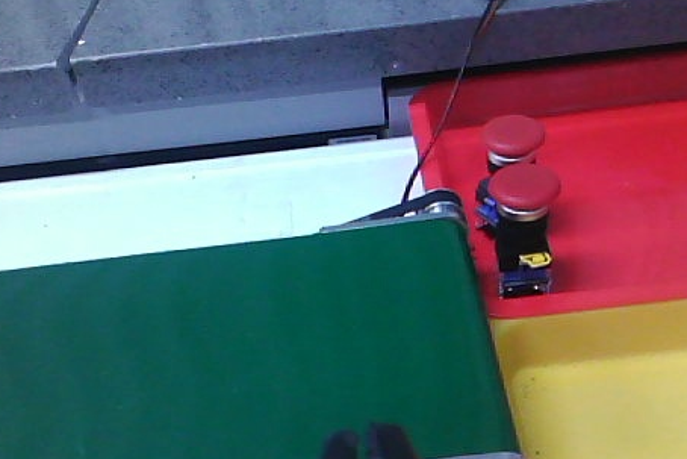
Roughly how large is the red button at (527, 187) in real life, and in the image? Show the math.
Actual size ≈ 3.7 cm
Edge pixels: (489, 187), (560, 187)
Size in pixels = 560 - 489 = 71 px
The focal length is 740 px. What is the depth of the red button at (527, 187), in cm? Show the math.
Depth = focal length · actual size / size in pixels = 740 · 3.7 / 71 = 38.6 cm
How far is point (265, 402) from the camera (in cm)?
32.5
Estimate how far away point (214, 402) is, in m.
0.327
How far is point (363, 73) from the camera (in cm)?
54.4
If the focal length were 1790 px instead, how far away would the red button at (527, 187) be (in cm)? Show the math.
Depth = focal length · actual size / size in pixels = 1790 · 3.7 / 71 = 93.3 cm
